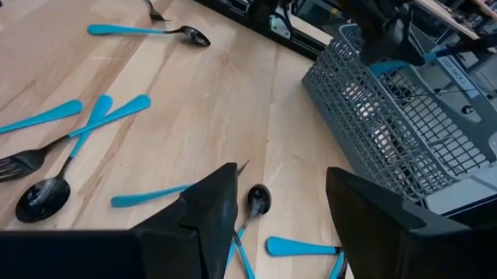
Q: From which side should air be blown at the light-blue handle at (72, 106) to move it away from the photo's middle, left or right?
a. right
b. left
A: a.
Q: Reading the camera's view from left to right, is the gripper reached after the blue handle at (141, 102)?
a. no
b. yes
A: b.
